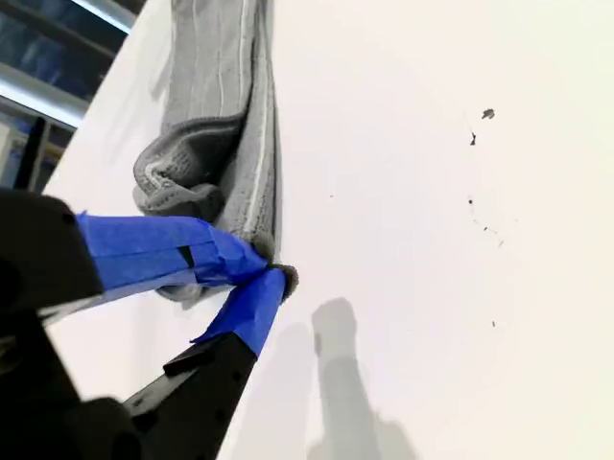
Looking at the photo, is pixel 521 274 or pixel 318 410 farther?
pixel 318 410

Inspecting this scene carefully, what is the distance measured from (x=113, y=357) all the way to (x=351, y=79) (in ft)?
0.767

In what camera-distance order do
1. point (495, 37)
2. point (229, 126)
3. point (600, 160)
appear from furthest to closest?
point (229, 126)
point (495, 37)
point (600, 160)

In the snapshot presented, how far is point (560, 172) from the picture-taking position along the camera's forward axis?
112 millimetres

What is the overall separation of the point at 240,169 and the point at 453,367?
13.8 cm

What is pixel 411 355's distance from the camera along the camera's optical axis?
12.9cm

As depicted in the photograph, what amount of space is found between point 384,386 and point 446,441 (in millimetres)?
24

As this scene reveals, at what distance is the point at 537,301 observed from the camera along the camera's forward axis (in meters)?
0.108

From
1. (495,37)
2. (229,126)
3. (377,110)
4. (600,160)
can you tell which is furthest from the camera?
(229,126)

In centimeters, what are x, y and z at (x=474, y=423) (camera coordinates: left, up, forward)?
(-4.2, -4.9, 11.1)

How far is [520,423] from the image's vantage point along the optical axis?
4.05 inches

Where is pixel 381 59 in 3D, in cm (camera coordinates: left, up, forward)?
(-2.9, 6.9, 17.7)

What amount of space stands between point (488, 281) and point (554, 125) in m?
0.046

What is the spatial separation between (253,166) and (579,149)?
135mm

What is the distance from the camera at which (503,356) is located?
11.0cm

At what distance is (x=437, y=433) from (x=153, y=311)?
194 millimetres

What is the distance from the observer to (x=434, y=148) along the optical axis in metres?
0.145

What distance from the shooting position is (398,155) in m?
0.155

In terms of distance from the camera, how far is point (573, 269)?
104 millimetres

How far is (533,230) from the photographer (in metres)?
0.113

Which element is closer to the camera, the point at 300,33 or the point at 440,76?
the point at 440,76

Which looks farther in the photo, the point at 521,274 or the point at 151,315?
the point at 151,315

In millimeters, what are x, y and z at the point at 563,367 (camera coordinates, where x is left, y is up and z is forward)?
(-58, -32, 100)
